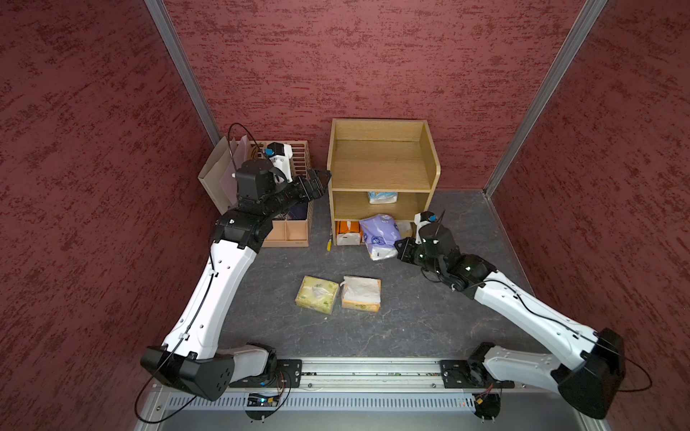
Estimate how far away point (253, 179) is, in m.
0.459
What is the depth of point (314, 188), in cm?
58.6
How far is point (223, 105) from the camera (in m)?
0.950
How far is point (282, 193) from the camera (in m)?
0.559
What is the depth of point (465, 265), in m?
0.549
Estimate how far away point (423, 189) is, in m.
0.793
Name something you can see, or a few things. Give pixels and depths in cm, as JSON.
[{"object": "yellow green tissue box", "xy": [312, 291], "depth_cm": 85.6}, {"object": "dark blue book", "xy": [301, 214], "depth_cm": 104.1}]
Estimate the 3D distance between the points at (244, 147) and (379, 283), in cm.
68.1
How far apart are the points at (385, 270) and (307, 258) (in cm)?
30.2
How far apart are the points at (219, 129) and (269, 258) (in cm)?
54.7
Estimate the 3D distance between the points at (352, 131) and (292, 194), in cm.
43.2
